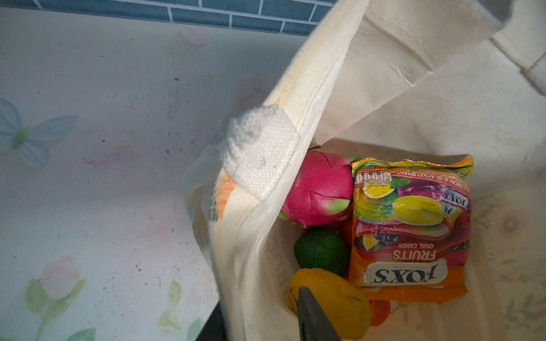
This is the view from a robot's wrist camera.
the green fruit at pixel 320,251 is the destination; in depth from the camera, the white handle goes farther
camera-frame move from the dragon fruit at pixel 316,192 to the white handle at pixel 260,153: 0.052 m to the left, 0.018 m up and 0.117 m back
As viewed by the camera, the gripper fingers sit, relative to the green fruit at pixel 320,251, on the left.
